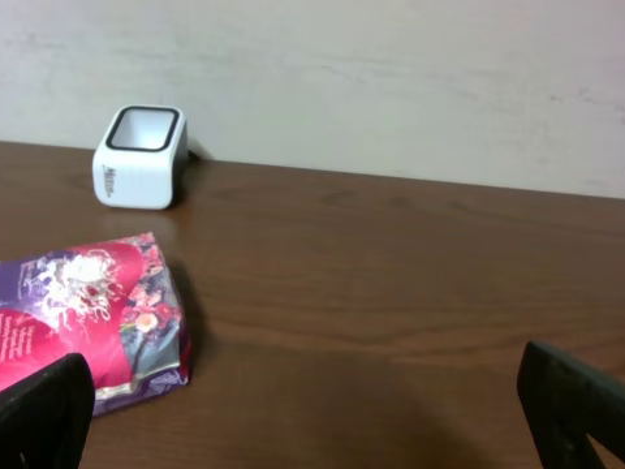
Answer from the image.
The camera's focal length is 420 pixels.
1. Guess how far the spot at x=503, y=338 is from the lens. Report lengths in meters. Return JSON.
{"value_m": 0.352}
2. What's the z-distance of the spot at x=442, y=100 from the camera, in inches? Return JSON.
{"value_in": 22.1}
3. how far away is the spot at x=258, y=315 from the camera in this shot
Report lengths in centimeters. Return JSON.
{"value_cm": 35.0}
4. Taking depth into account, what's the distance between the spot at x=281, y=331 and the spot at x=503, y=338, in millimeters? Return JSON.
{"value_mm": 182}
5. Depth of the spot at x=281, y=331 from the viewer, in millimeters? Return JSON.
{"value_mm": 336}
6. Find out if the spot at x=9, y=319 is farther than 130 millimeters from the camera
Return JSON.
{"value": true}
